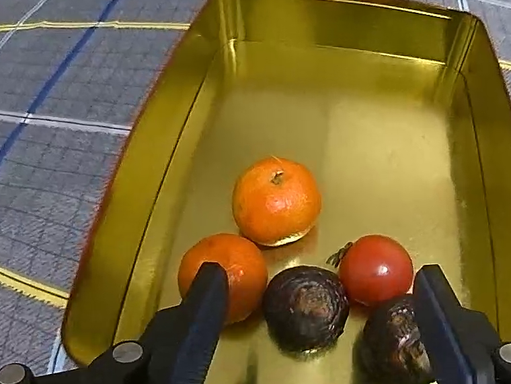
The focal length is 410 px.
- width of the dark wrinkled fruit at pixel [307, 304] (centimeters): 3
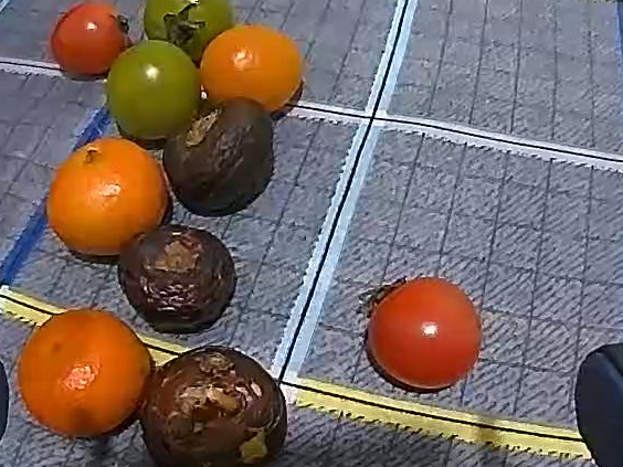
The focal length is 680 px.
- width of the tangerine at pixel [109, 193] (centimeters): 4
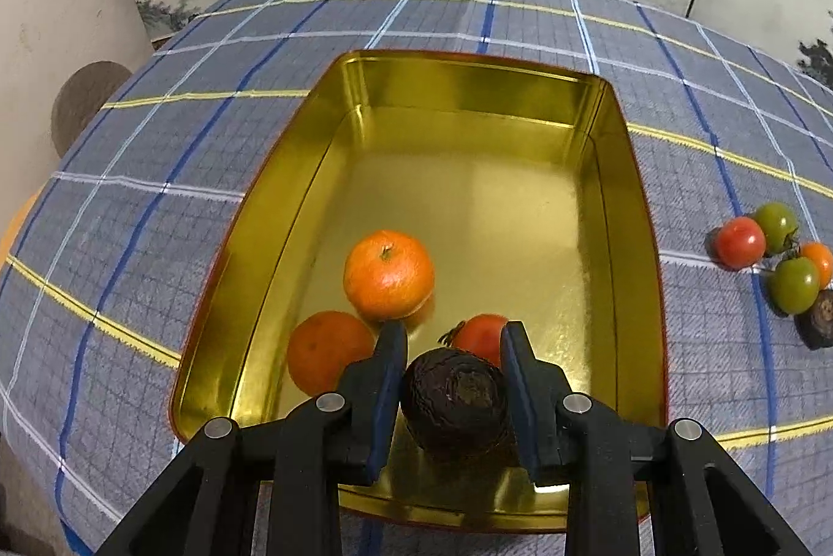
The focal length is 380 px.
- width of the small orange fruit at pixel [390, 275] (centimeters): 4
